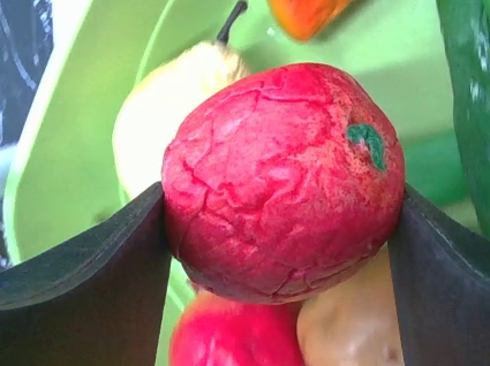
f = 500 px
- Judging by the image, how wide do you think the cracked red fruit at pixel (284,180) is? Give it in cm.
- about 6.4 cm
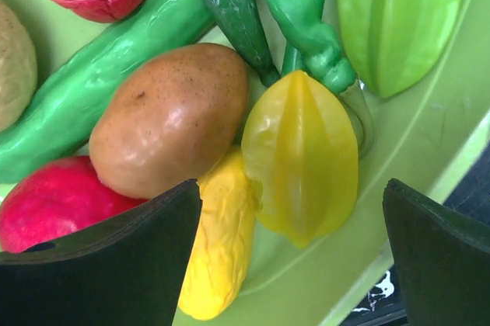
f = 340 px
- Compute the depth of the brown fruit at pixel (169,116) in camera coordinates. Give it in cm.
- about 14.0 cm
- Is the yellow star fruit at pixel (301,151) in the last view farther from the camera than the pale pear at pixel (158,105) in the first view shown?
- no
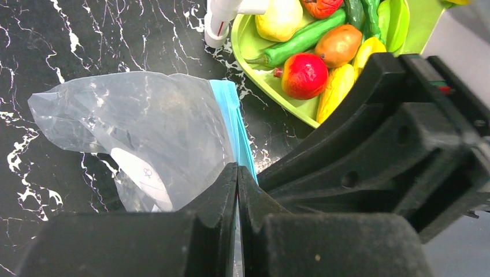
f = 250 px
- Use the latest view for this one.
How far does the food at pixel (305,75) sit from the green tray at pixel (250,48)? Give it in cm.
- about 10.7 cm
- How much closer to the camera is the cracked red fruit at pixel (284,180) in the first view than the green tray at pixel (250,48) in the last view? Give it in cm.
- 30.3 cm
